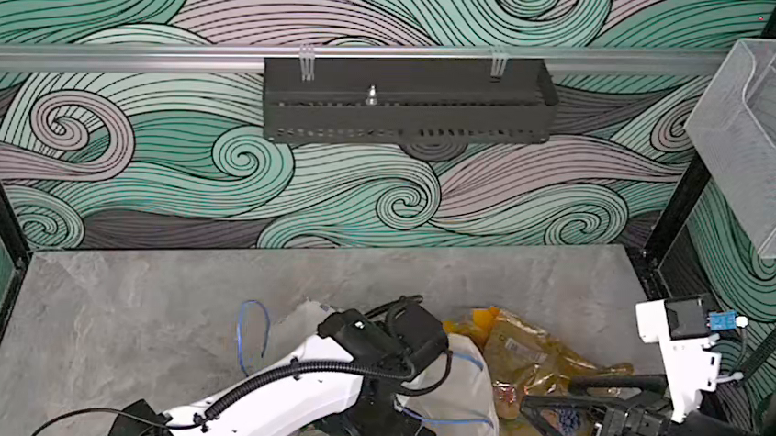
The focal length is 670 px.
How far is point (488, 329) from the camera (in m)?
1.031
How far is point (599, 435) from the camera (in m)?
0.492
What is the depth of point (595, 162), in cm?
115.9
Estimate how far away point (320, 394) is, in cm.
57.8
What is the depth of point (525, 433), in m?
0.920
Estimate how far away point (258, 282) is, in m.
1.209
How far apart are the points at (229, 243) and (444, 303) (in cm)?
41.4
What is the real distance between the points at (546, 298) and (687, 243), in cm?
28.0
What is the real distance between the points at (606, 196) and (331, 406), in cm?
86.2
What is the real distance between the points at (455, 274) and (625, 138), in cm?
36.2
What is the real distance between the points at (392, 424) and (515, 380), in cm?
28.7
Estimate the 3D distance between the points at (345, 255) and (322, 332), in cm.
64.5
